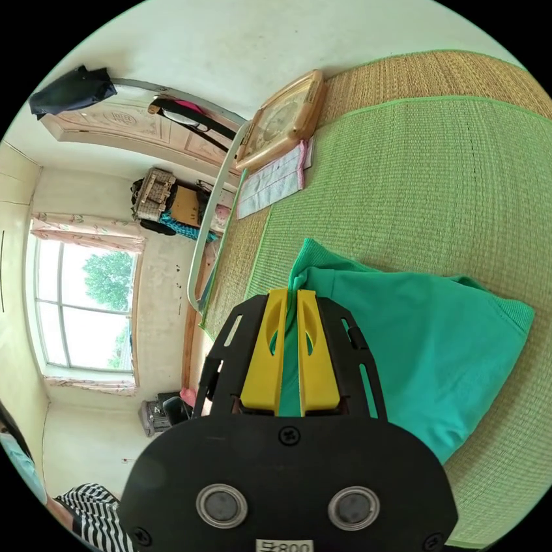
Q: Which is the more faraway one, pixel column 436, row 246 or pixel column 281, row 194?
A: pixel column 281, row 194
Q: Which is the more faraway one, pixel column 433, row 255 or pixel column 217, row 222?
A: pixel column 217, row 222
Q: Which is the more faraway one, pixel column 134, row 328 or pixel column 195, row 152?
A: pixel column 134, row 328
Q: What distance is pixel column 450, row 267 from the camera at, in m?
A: 0.173
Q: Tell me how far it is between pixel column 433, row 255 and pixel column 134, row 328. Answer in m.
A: 3.568
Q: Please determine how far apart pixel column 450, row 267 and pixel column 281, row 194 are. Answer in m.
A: 0.446
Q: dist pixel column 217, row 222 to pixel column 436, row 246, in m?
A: 2.271
